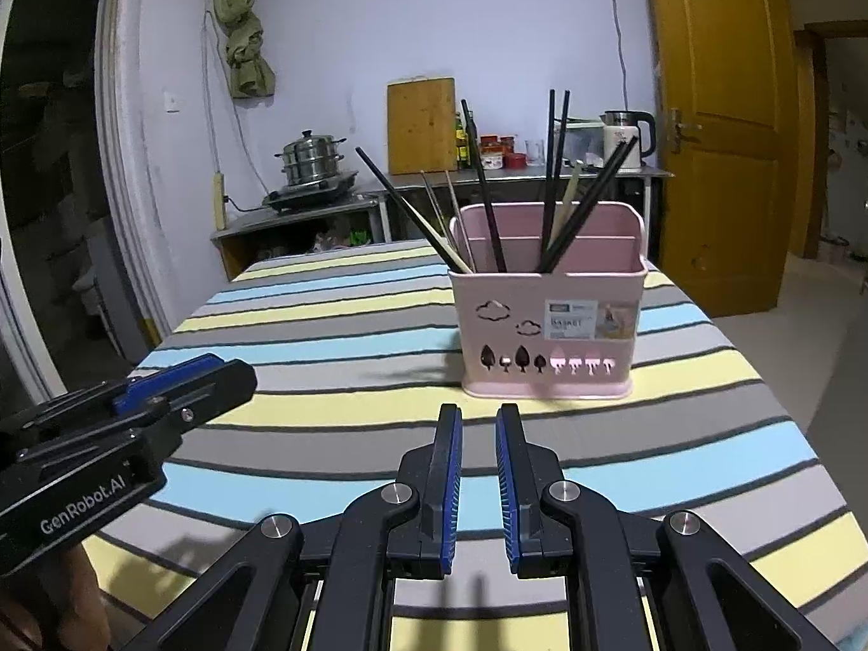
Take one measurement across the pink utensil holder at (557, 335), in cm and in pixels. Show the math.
True size ≈ 13.6 cm
Opposite edges: (454, 301), (641, 300)
Size in the image = √((641 − 454)² + (301 − 300)²) = 187 px
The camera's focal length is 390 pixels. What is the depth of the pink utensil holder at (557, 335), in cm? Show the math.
Depth = focal length × true size ÷ size in the image = 390 × 13.6 ÷ 187 = 28.4 cm
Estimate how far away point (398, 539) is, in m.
0.068
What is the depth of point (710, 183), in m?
1.378
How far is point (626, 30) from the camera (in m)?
1.371
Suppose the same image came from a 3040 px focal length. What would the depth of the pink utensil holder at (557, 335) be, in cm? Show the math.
Depth = focal length × true size ÷ size in the image = 3040 × 13.6 ÷ 187 = 221.1 cm
